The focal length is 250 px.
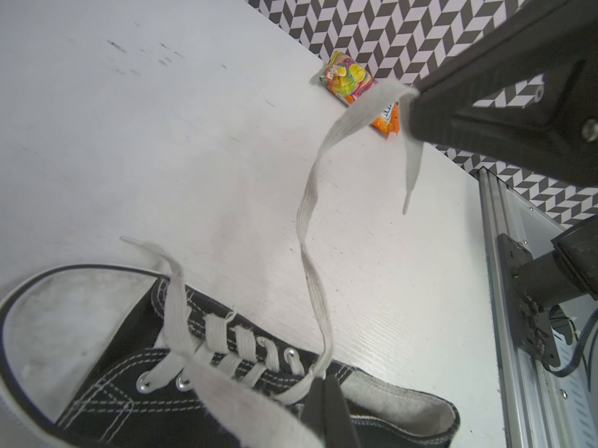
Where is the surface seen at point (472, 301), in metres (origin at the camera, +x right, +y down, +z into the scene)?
(0.219, 0.091, 0.305)

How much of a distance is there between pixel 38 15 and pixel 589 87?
43.9 centimetres

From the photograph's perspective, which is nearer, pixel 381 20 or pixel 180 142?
pixel 180 142

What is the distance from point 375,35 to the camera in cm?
48.2

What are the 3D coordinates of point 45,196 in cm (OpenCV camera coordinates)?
(-17.8, -1.8, 18.5)

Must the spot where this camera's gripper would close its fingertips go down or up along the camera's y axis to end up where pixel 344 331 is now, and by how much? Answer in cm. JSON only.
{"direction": "down", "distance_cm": 3.4}

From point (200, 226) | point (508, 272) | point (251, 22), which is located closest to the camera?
point (200, 226)

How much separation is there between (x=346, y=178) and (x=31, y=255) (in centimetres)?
29.3

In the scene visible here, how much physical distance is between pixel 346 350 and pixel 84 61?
363mm

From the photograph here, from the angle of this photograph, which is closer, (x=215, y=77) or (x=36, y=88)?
(x=36, y=88)

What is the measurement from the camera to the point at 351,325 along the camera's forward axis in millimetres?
222

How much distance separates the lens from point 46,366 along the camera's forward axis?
0.453 feet

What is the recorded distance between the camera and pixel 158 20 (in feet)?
1.17

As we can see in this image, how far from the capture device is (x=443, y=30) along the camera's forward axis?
0.44m

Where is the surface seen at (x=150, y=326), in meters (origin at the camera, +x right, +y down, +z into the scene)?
(-0.088, 0.057, 0.150)

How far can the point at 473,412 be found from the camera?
0.22 meters

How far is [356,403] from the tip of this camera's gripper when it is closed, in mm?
80

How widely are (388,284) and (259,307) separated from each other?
5.67 inches

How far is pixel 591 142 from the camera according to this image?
0.300 feet

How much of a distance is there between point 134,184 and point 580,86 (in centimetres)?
27.0

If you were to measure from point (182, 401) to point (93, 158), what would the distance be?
0.634 feet

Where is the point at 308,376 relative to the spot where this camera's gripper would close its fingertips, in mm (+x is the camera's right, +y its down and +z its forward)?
(2, 29, 51)

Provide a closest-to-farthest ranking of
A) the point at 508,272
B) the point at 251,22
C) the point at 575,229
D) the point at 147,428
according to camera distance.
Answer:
1. the point at 147,428
2. the point at 575,229
3. the point at 508,272
4. the point at 251,22

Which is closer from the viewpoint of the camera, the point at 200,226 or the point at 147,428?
the point at 147,428

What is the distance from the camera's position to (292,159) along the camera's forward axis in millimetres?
307

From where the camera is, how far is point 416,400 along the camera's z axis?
0.495 feet

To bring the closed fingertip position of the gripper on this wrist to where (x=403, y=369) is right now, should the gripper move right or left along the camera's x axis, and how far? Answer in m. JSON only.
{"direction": "right", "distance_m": 0.091}
